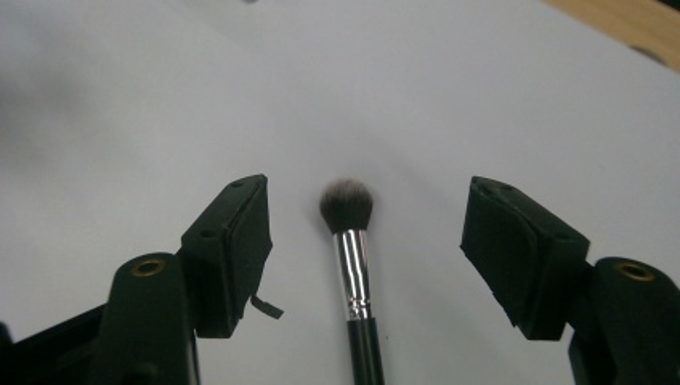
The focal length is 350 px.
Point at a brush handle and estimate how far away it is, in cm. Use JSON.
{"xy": [364, 344], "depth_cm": 18.7}
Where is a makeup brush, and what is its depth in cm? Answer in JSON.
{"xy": [345, 204], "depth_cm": 20.8}
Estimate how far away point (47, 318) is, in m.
0.209
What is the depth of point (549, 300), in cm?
7.2
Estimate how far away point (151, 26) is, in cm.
29.1
